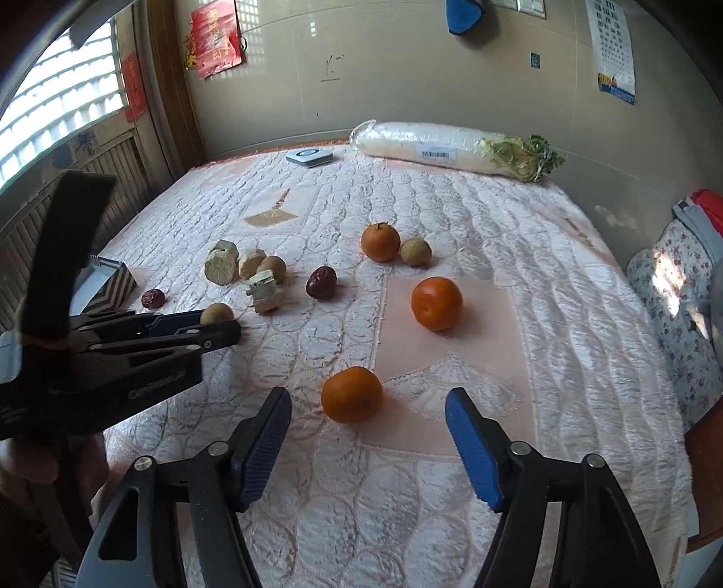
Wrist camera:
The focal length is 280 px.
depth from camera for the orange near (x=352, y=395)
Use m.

0.128 m

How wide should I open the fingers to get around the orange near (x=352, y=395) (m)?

0.031 m

